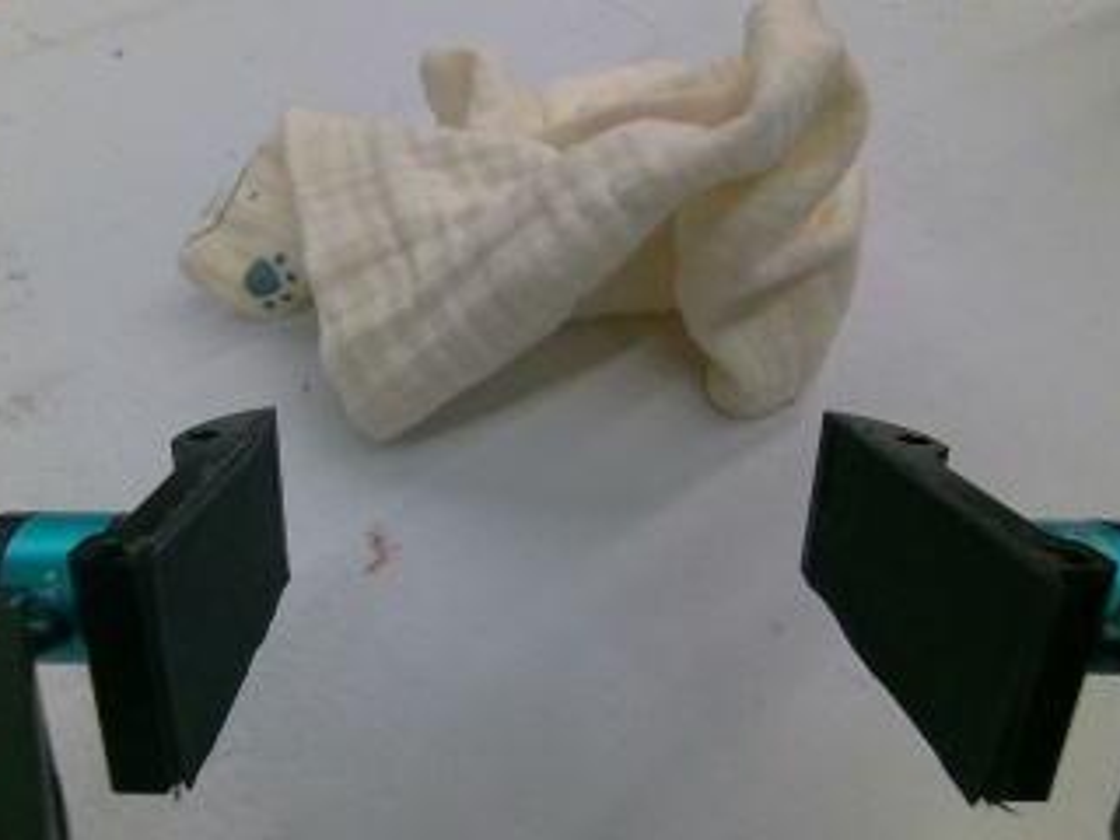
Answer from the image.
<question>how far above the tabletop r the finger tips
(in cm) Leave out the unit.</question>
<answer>6.0</answer>
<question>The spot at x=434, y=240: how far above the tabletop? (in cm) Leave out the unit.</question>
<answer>3.9</answer>
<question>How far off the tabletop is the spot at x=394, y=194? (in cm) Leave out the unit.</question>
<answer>4.1</answer>
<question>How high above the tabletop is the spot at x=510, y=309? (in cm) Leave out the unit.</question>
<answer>4.2</answer>
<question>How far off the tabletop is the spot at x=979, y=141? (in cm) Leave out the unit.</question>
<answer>0.0</answer>
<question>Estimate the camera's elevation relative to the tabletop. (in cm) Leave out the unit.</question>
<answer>15.3</answer>
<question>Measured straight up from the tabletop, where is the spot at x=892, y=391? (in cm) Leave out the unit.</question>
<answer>0.0</answer>
